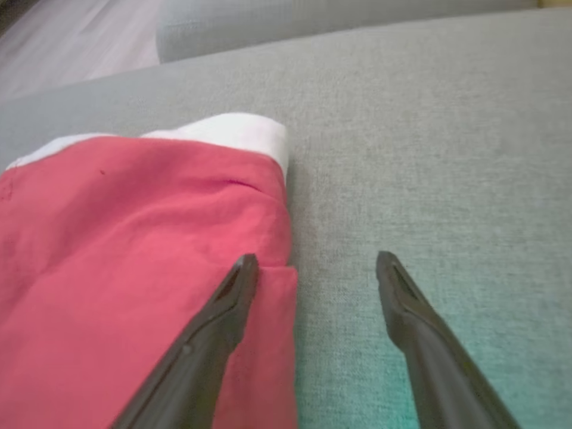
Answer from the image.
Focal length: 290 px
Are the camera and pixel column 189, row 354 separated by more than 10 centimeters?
no

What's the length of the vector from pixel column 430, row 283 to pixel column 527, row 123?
around 12 centimeters

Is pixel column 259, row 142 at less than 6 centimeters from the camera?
no

